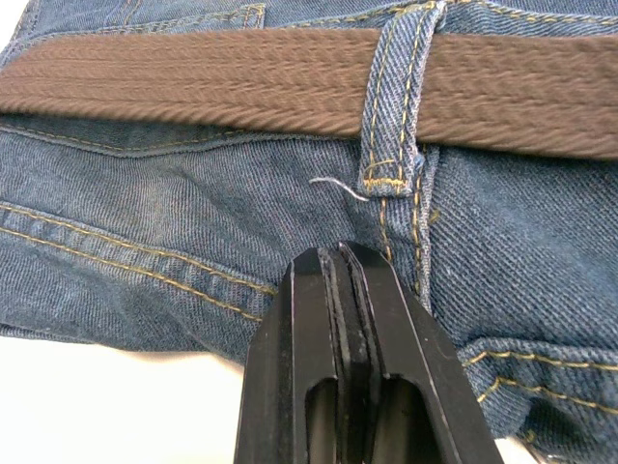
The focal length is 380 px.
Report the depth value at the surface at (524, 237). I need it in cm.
8.1cm
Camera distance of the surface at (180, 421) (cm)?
11.1cm
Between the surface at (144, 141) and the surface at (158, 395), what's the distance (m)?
0.080m
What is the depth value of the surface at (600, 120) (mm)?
80mm
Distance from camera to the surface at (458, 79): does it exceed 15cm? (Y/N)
N
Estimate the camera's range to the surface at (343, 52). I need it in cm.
9.8cm
